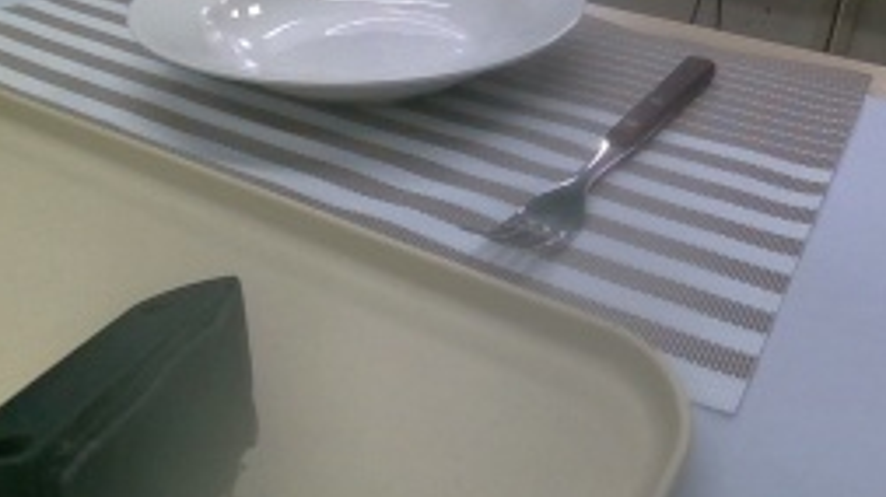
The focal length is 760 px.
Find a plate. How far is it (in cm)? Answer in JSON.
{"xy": [362, 19], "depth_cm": 40.8}
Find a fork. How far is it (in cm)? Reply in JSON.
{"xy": [544, 229], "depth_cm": 27.0}
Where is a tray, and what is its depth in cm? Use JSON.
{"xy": [478, 421], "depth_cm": 19.3}
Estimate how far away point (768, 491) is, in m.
0.183
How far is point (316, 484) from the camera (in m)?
0.176
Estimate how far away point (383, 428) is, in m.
0.190
